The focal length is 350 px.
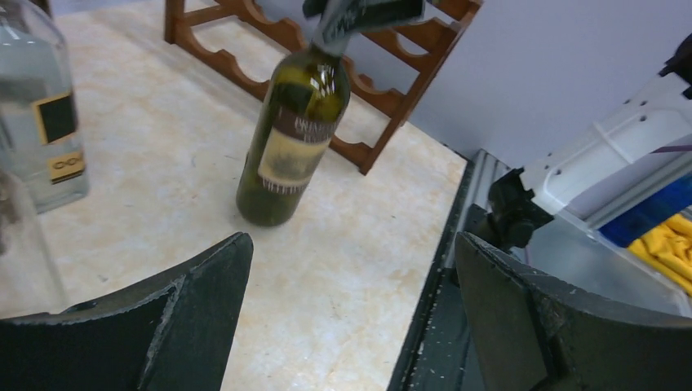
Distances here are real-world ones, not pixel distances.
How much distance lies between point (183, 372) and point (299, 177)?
0.279 metres

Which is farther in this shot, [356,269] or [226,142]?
[226,142]

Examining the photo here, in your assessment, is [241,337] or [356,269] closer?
[241,337]

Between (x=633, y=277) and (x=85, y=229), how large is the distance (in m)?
0.969

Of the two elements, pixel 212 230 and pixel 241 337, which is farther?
pixel 212 230

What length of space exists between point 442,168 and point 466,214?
11.9cm

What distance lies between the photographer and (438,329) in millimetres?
465

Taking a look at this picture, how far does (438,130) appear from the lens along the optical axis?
0.835 meters

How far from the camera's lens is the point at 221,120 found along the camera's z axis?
1.807 ft

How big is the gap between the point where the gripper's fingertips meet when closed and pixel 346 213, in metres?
0.384

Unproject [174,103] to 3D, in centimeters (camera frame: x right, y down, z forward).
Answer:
(-27.0, -13.9, 53.2)

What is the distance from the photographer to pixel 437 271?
534 millimetres

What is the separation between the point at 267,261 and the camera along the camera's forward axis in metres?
0.431

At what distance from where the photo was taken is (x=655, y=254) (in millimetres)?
778

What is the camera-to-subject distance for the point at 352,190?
0.570 metres

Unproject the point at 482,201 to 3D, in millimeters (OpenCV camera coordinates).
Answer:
(259, 12, 697)

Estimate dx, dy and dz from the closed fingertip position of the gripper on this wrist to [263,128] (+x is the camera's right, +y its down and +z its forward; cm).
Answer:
(-8.4, -8.3, 18.4)

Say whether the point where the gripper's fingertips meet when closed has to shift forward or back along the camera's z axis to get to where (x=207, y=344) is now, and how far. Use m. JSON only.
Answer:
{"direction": "back", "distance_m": 0.045}

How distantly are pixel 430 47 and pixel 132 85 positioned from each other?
434mm

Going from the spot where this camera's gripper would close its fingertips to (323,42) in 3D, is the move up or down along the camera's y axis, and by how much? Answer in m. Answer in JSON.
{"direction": "up", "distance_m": 0.139}

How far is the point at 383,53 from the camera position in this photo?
758 millimetres

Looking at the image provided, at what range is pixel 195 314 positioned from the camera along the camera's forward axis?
96 mm

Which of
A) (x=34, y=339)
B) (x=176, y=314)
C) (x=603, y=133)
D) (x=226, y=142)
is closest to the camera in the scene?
(x=34, y=339)

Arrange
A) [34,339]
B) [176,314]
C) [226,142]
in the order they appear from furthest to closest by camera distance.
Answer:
[226,142] > [176,314] > [34,339]

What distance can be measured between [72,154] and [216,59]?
33.4cm

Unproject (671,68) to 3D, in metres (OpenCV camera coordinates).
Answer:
(0.348, -0.138, 0.380)

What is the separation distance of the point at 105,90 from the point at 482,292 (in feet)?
1.888
